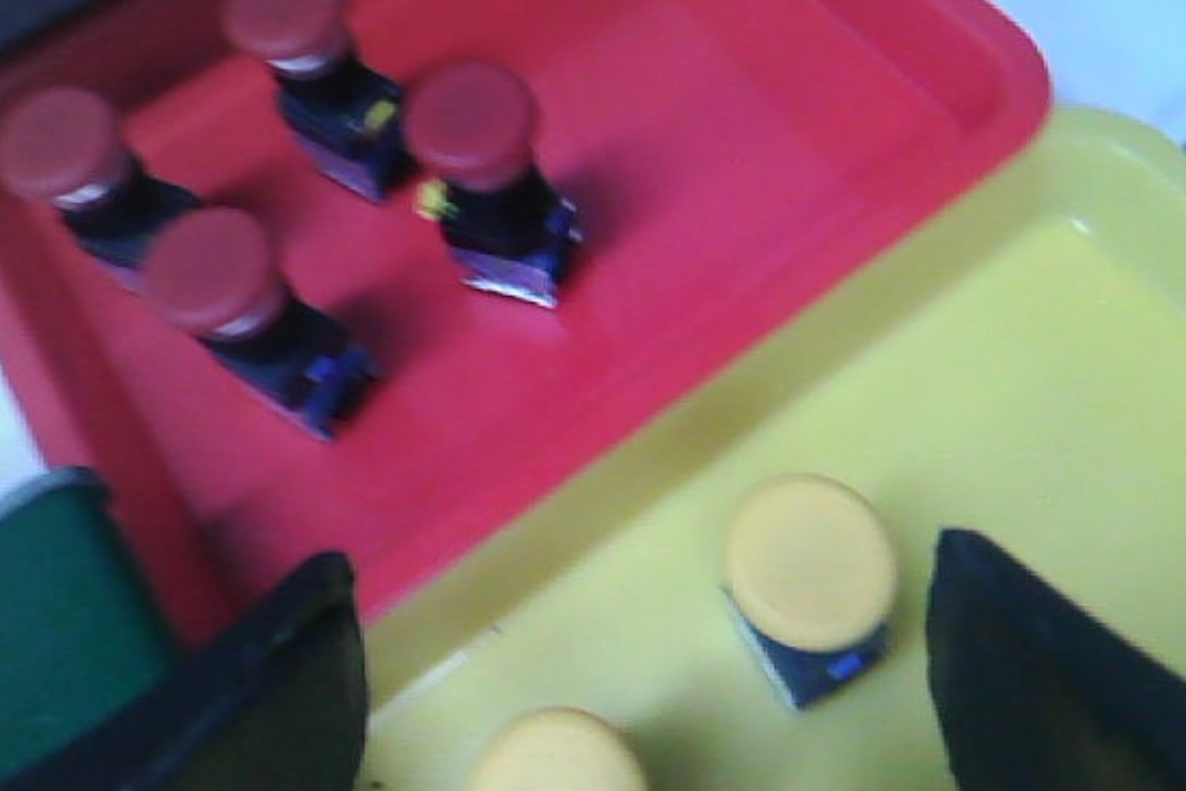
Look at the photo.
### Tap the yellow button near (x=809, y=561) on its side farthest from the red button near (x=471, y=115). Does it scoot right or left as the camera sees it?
Left.

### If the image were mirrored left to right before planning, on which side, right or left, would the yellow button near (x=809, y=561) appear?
Left.

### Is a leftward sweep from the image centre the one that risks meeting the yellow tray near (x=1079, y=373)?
No.

